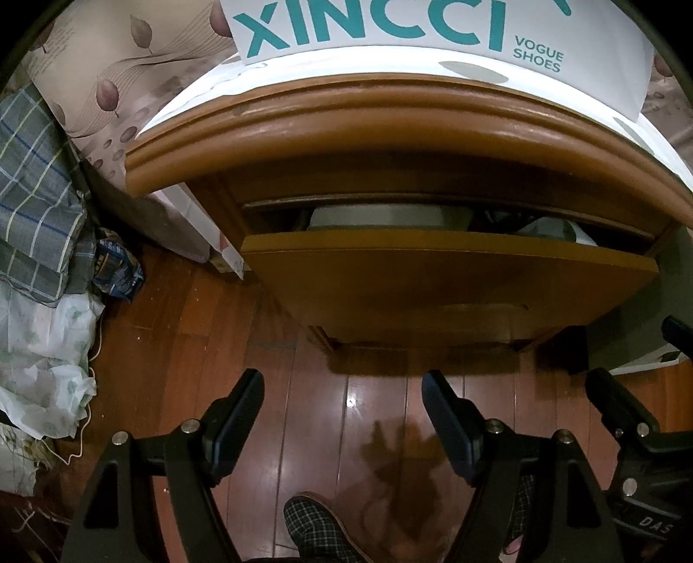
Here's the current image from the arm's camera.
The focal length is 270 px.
Which is further off, the spot at column 545, row 358 or the spot at column 179, row 378? Answer in a sentence.
In terms of distance to the camera, between the spot at column 545, row 358 and the spot at column 179, row 378 the larger belongs to the spot at column 179, row 378.
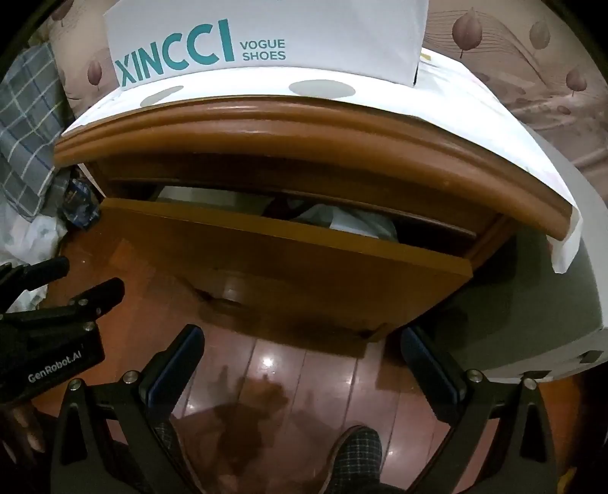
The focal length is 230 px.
Which is further off, the spot at column 366, row 285 or the spot at column 486, row 164? Answer in a sentence.
In terms of distance to the camera, between the spot at column 366, row 285 and the spot at column 486, row 164 the larger belongs to the spot at column 366, row 285.
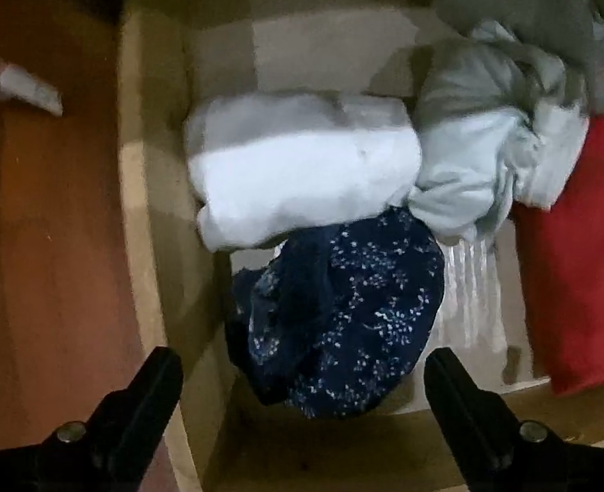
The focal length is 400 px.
Which is further off, the spot at column 23, row 124 or the spot at column 225, row 434? Answer in a sentence.
In terms of distance to the camera, between the spot at column 23, row 124 and the spot at column 225, row 434 the larger belongs to the spot at column 23, row 124.
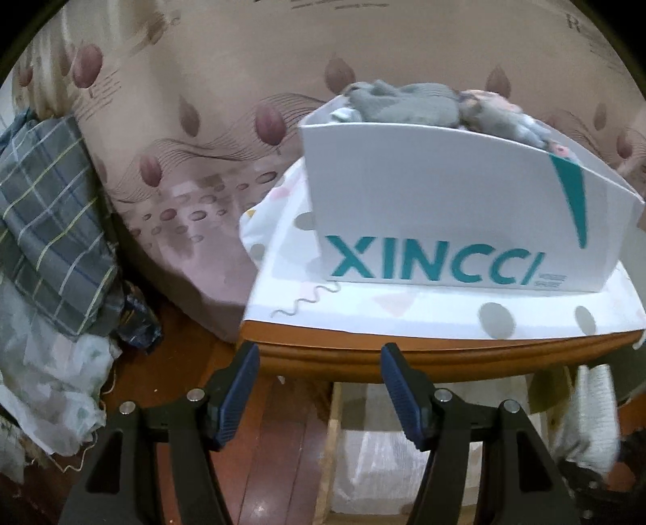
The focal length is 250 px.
Which is further off, the spot at column 510, row 268 or the spot at column 347, row 89? Answer in a sentence.
In terms of distance to the camera, between the spot at column 510, row 268 and the spot at column 347, row 89 the larger belongs to the spot at column 347, row 89.
